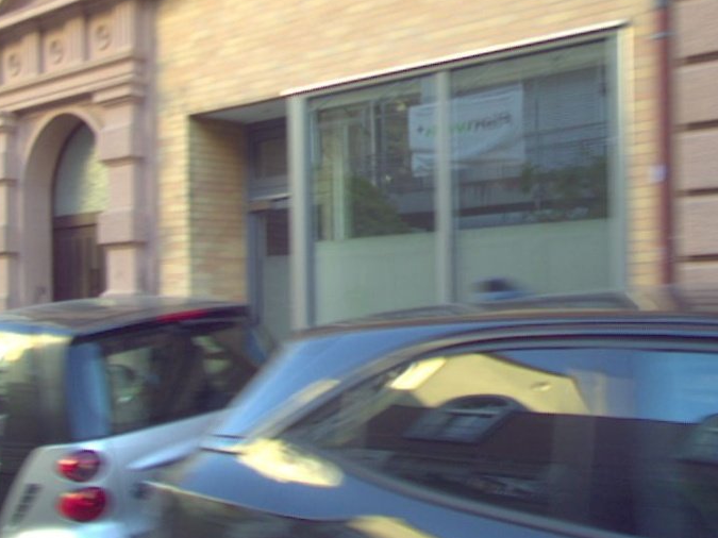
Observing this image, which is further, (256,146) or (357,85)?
(256,146)

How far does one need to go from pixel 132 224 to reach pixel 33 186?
195 cm

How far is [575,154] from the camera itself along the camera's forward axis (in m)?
12.6

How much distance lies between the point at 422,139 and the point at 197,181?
408cm

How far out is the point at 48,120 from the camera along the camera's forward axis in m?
9.85

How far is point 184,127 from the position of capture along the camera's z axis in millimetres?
8566

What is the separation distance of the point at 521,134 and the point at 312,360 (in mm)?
10670

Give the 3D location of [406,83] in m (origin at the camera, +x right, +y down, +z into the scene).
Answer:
(0.33, -1.23, 7.31)

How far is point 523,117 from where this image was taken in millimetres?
12672

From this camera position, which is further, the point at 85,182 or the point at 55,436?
the point at 85,182

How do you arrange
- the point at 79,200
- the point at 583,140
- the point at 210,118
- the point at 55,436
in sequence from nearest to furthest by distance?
the point at 55,436
the point at 210,118
the point at 79,200
the point at 583,140

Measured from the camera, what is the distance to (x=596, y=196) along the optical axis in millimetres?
12381

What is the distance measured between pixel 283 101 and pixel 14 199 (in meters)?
3.42

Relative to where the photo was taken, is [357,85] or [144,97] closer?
[357,85]

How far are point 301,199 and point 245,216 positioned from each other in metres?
1.35

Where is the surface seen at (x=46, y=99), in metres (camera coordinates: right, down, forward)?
(-2.81, -1.47, 9.64)

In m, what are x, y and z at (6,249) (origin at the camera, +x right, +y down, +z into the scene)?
(-3.29, -0.17, 9.98)

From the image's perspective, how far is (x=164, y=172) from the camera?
8742 mm

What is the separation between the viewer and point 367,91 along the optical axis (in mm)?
7428

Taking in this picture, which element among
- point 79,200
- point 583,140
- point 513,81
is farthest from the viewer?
point 583,140

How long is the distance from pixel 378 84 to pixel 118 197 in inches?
111

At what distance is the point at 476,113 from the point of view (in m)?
12.2

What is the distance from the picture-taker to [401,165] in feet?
38.3
